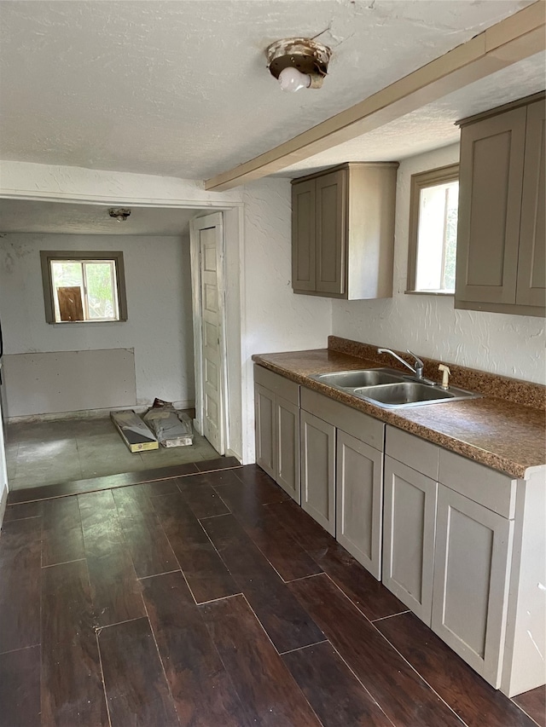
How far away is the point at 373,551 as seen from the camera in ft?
8.13

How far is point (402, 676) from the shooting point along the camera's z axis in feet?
6.26

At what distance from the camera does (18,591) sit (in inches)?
96.6

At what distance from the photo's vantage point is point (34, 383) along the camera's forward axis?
18.1 ft

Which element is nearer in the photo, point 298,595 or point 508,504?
point 508,504

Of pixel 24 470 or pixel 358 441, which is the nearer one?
pixel 358 441

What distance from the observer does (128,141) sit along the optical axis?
2477 millimetres

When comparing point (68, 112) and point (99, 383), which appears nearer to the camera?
point (68, 112)

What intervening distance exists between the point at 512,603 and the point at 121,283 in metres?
5.01

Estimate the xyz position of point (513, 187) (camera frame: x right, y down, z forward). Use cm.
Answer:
(92, -68, 195)

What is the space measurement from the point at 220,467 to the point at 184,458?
44 centimetres

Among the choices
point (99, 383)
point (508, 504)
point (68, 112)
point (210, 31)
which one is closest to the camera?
point (210, 31)

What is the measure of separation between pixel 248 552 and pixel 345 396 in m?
1.02

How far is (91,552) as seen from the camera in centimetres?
279

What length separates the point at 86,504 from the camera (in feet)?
11.1

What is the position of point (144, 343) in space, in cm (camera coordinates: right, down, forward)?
(-149, -23, 591)

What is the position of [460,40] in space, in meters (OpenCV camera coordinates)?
(0.53, -0.91, 1.43)

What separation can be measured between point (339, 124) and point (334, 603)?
82.6 inches

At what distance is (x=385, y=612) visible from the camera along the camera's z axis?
2264 millimetres

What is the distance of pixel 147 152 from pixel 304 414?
1.72m

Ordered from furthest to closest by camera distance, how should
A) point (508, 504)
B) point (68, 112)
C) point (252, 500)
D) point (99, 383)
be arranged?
point (99, 383) > point (252, 500) > point (68, 112) > point (508, 504)

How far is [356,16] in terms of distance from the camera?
1.30 meters

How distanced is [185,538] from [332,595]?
0.95 metres
